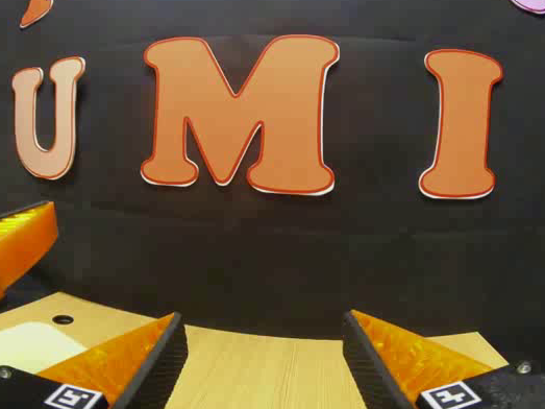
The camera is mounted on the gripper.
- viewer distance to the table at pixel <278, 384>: 53.5 cm
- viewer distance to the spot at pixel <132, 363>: 10.4 cm
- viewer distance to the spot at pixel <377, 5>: 49.0 cm
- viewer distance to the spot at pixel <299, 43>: 52.0 cm
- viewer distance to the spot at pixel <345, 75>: 52.3 cm
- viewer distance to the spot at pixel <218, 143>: 57.5 cm
